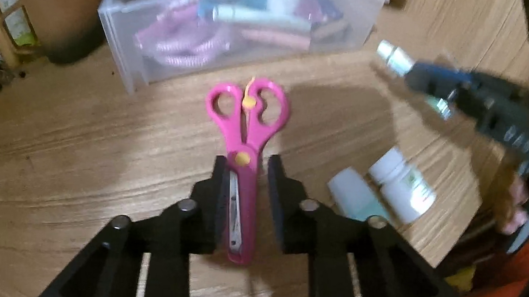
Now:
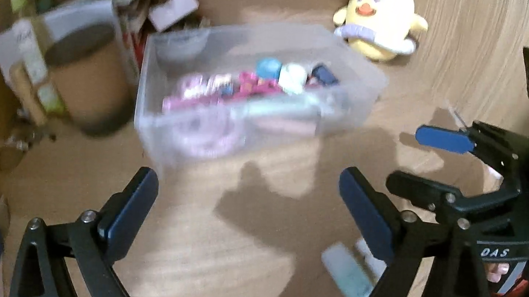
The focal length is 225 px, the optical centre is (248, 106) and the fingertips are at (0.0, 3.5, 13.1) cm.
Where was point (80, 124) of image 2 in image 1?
[49, 50]
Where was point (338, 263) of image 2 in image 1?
[352, 192]
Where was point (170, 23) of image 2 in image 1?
out of view
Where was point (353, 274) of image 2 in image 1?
[370, 208]
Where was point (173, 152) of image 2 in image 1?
[144, 57]
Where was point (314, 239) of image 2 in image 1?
[316, 164]
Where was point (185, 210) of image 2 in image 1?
[156, 128]
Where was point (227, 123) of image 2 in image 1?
[209, 28]
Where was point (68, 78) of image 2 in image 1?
out of view
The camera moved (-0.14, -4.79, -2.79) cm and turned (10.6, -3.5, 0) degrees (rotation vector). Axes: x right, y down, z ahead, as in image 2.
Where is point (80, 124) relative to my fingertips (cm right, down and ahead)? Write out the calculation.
Same point in image 1: (49, 50)
Lens distortion: too large to triangulate
Estimated depth ≈ 21.1 cm
Right of the camera ≈ -20.0 cm
Down from the camera ≈ 2.1 cm
Offset = (right, down, depth) − fingertips = (-20.0, 2.1, 21.1) − (0.0, 3.5, 13.1) = (-20.0, -1.4, 8.0) cm
Between the fingers? no
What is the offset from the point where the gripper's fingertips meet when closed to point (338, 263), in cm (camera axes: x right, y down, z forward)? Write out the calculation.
Same point in image 1: (352, 192)
Lens distortion: too large to triangulate
Estimated depth ≈ 13.4 cm
Right of the camera ≈ 7.0 cm
Down from the camera ≈ 12.3 cm
Offset = (right, down, depth) − fingertips = (7.0, 12.3, 13.4) − (0.0, 3.5, 13.1) = (7.0, 8.8, 0.3) cm
Between the fingers? no
